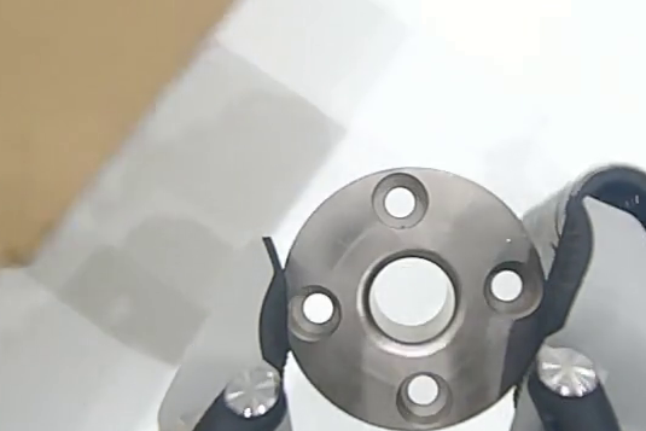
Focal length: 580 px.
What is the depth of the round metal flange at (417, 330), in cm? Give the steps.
Real size: about 5.2 cm
Opposite edges: (407, 169), (424, 428)
Size in the image = sqrt((424 - 407)^2 + (428 - 169)^2) = 260 px
Depth = focal length * real size / size in the image = 580 * 5.2 / 260 = 11.6 cm
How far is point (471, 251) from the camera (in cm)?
11.8
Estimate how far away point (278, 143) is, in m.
0.30
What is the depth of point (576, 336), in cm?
8.9
